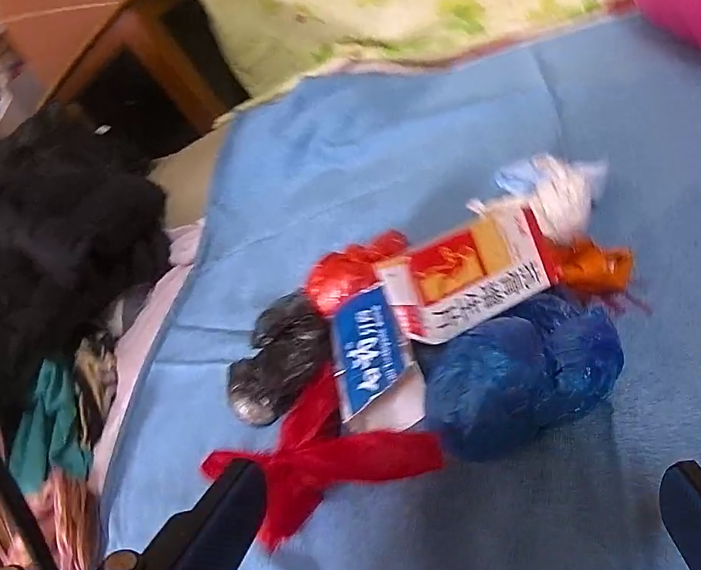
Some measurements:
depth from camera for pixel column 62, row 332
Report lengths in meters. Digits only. 0.633
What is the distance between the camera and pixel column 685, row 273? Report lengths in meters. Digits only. 0.227
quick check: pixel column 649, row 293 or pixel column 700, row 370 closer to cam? pixel column 700, row 370
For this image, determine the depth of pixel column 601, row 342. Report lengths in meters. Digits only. 0.195
